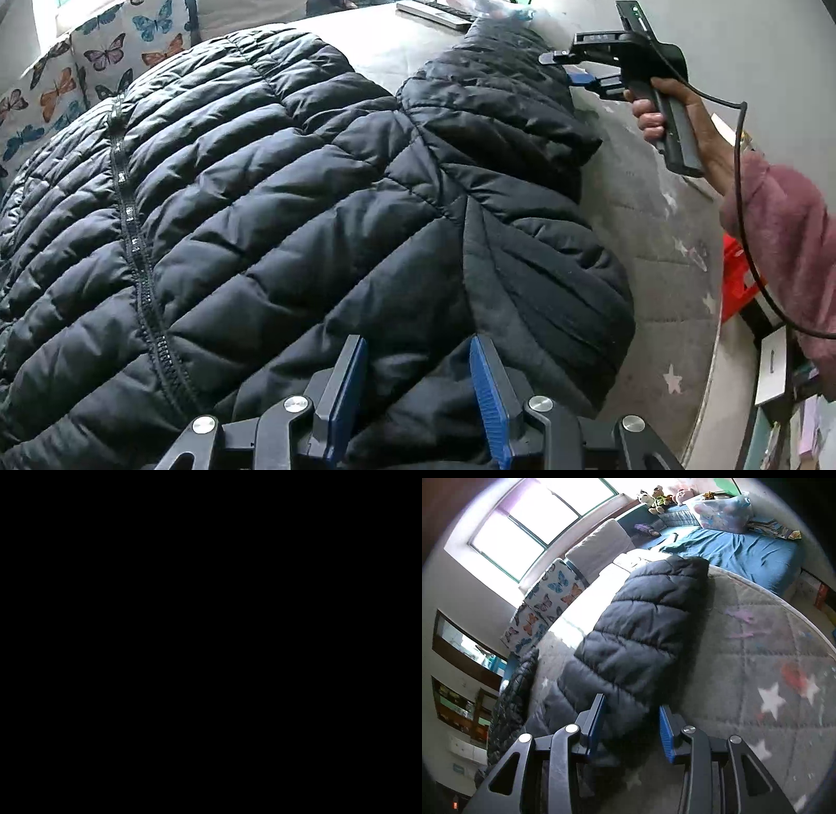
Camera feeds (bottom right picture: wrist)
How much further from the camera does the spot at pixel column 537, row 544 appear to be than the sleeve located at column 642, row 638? It's 111.7cm farther away.
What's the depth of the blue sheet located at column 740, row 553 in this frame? I'd say 43.5cm.
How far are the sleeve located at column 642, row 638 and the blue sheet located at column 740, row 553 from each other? Close to 69.1cm.
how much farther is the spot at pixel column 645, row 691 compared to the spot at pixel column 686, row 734 It's 3.8cm deeper.
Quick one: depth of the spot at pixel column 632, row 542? Around 107.0cm.
